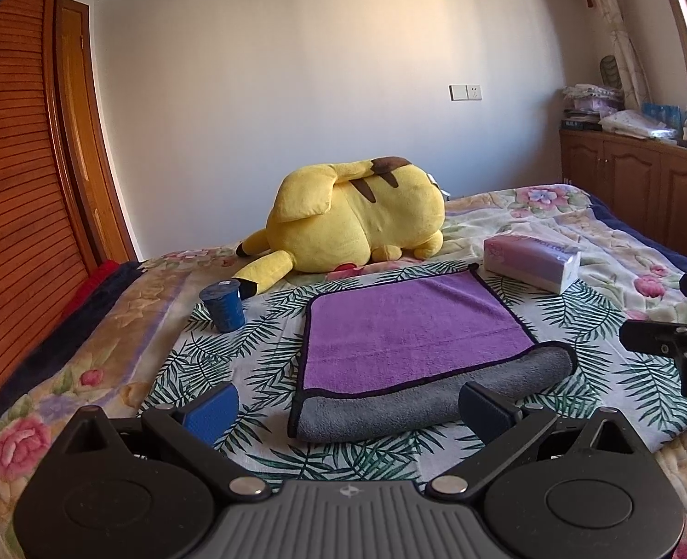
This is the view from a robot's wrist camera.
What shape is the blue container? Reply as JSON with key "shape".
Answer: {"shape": "cylinder"}
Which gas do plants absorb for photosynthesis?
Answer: carbon dioxide
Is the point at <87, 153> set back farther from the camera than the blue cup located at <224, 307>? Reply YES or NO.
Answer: YES
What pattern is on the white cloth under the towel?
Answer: green leaves
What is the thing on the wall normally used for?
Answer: switching lights and supplying power
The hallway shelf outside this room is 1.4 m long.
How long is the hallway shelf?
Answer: The hallway shelf is 1.4 m long.
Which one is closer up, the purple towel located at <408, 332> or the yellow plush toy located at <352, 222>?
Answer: The purple towel
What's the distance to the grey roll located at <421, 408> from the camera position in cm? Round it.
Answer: 30 centimetres
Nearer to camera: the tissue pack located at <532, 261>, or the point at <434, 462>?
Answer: The point at <434, 462>
